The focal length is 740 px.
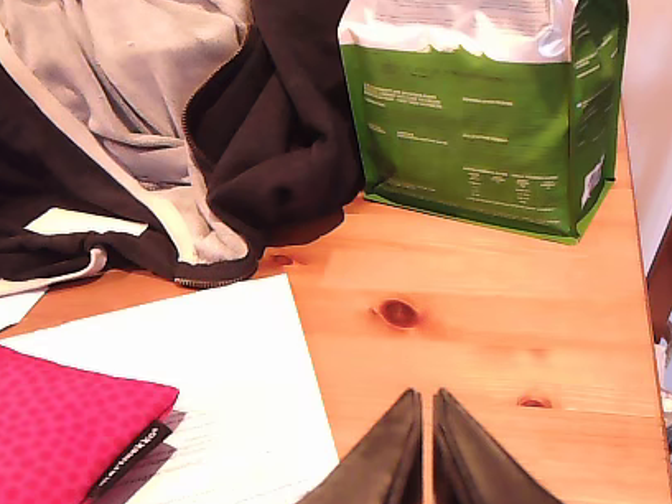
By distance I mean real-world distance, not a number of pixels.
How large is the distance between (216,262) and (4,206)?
217 millimetres

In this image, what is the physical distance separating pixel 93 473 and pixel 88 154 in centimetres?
30.3

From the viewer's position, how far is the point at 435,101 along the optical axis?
1.633ft

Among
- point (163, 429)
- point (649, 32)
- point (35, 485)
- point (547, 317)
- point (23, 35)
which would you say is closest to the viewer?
point (35, 485)

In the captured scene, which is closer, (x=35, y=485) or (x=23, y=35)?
(x=35, y=485)

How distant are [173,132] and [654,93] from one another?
0.489 meters

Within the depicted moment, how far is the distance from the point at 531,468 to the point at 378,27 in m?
0.304

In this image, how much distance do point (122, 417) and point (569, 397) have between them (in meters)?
0.235

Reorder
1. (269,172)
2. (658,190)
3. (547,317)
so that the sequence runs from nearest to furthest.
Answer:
(547,317), (269,172), (658,190)

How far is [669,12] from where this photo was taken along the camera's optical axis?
0.704 meters

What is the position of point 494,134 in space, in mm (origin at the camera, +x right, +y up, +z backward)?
(105, 78, -487)

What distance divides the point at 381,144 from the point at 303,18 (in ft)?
0.378

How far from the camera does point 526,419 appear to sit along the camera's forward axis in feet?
1.273

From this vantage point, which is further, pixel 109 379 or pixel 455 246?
pixel 455 246

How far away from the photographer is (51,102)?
23.66 inches

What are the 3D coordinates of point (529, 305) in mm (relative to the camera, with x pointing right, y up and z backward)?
(122, -34, -462)

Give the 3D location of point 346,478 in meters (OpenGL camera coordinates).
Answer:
(0.001, -0.029, -0.097)

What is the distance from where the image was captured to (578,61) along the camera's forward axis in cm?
44.7

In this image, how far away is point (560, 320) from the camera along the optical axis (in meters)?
0.447

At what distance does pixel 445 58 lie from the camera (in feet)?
1.562

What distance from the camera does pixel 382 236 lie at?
1.788ft

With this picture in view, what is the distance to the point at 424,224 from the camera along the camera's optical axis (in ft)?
1.806

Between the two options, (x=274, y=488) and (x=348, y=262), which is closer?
(x=274, y=488)
